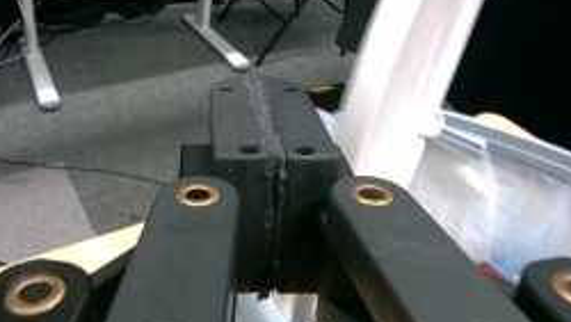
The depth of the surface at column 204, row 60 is 7ft.
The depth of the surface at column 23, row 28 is 6ft.
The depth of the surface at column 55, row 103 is 5ft.
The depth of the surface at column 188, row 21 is 7ft.
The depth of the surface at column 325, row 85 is 7ft.
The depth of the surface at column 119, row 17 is 7ft.
